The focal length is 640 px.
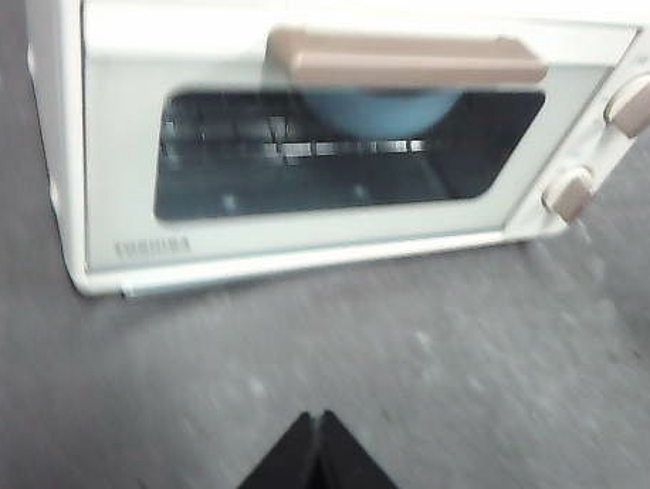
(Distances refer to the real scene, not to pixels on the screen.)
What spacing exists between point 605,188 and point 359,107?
1.255 ft

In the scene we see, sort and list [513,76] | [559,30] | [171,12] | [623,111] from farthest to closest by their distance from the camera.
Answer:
1. [623,111]
2. [559,30]
3. [513,76]
4. [171,12]

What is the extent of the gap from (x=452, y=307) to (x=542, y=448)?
11.4cm

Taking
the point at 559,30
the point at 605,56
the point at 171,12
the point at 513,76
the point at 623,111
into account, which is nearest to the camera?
the point at 171,12

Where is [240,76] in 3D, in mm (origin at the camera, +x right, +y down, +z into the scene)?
(-38, -75, 293)

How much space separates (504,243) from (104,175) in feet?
1.128

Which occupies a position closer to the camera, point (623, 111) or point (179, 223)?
point (179, 223)

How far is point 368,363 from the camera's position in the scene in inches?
16.37

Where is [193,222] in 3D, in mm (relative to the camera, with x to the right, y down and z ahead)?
(-73, -12, 359)

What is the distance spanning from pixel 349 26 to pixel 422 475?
0.249 meters

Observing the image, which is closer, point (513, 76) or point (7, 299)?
point (513, 76)

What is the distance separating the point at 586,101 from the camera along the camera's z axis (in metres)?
0.402

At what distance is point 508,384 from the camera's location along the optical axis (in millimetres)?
435

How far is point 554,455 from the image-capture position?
1.332 feet

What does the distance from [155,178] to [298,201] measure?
0.306 feet

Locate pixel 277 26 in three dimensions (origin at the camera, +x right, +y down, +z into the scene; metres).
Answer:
(-0.020, -0.093, 0.279)

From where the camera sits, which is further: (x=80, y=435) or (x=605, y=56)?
(x=605, y=56)

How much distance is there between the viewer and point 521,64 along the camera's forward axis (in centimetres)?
31.3

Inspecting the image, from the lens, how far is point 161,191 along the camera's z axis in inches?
13.07

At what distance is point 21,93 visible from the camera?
0.503m

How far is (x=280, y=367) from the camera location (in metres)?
0.395

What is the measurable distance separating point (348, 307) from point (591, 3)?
231 millimetres

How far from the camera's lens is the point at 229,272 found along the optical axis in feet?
1.310
